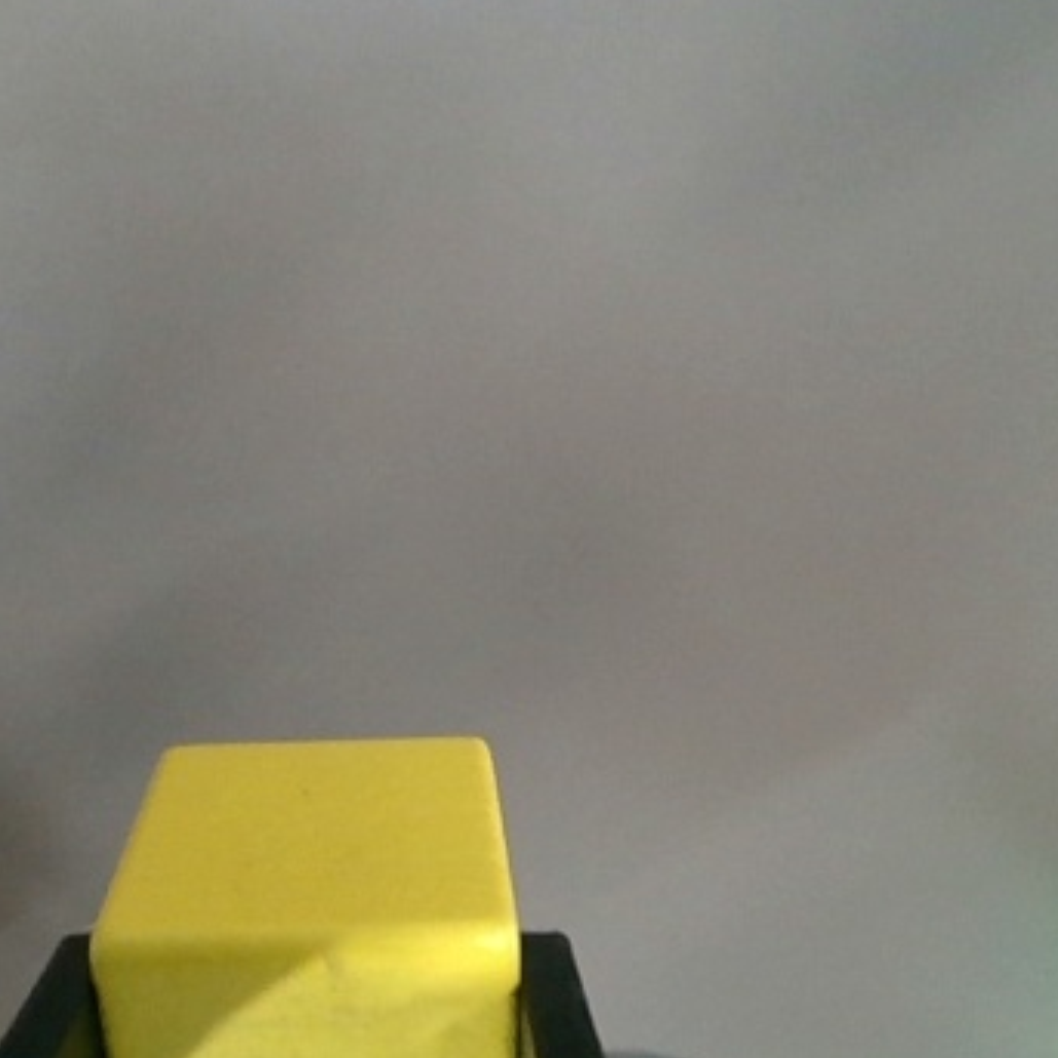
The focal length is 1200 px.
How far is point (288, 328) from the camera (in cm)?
38.3
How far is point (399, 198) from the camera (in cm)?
36.6
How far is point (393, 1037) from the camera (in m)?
0.137
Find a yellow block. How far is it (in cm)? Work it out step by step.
Position in the image: (306, 951)
Edge pixels: (103, 1002), (514, 992)
Span in pixels = sqrt((514 - 103)**2 + (1002 - 992)**2) = 411 px
Real span ~ 4.7 cm
Depth = focal length * real span / span in pixels = 1200 * 4.7 / 411 = 13.7 cm
